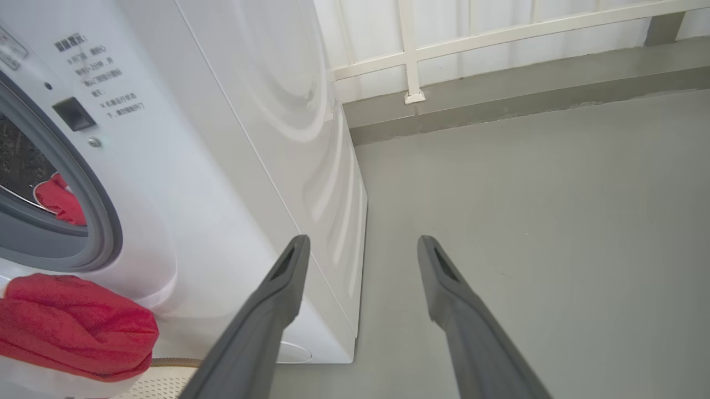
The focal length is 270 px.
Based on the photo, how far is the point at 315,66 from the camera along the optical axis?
42.4cm

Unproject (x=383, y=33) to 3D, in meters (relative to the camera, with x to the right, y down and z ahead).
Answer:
(0.096, -0.554, 0.893)

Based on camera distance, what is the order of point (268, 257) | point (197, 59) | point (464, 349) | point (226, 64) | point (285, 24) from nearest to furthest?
point (464, 349), point (197, 59), point (226, 64), point (268, 257), point (285, 24)

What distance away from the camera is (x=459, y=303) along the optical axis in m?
0.070

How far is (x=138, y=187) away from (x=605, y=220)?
750 mm

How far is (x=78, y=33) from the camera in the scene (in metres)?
0.133

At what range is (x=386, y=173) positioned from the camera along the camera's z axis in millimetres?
826

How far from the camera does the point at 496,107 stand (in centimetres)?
87.2

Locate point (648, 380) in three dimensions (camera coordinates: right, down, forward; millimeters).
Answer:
(394, 242, 336)

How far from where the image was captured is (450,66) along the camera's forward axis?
1.018 metres

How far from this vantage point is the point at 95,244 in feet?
0.939

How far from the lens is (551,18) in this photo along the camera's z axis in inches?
32.99

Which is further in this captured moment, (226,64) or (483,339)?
(226,64)

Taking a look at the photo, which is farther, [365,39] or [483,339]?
[365,39]

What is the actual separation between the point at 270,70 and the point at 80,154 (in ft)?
0.592

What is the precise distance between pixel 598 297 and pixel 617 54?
955 millimetres

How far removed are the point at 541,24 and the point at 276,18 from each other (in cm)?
92.9

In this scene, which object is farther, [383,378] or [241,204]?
[383,378]

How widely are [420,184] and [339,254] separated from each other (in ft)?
1.319

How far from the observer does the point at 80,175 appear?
8.79 inches

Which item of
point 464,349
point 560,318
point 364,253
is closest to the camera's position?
point 464,349

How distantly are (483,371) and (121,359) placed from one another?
40.8 centimetres

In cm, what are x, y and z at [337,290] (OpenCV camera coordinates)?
(-2.4, 13.3, 39.9)
